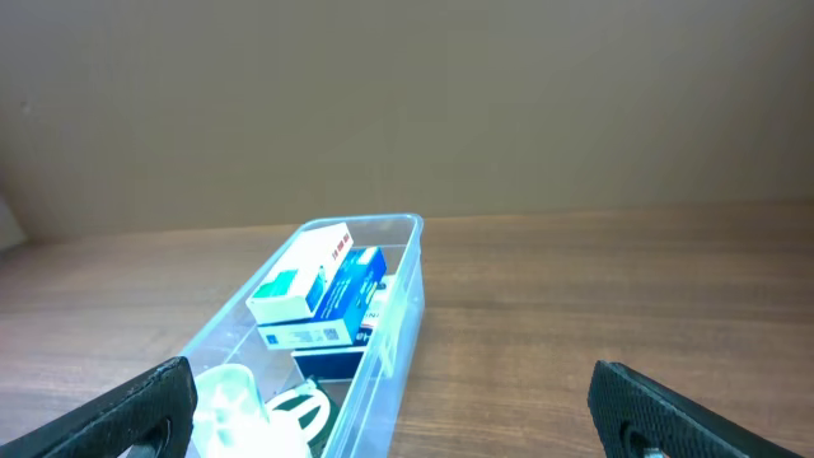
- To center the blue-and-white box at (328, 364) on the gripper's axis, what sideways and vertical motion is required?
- Move the gripper 6.3 centimetres to the left and 17.6 centimetres down.
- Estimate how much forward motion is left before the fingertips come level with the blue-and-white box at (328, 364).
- That'd be 19.3 centimetres.
